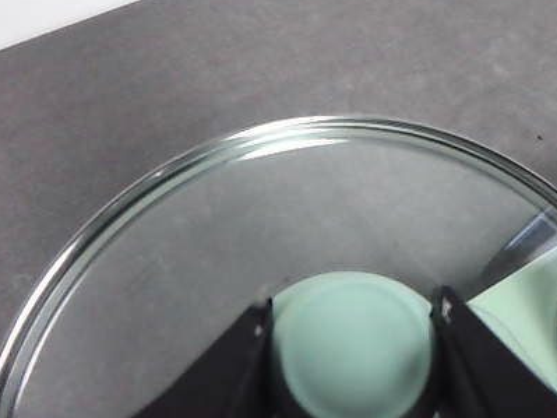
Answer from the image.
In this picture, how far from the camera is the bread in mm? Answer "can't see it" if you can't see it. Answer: can't see it
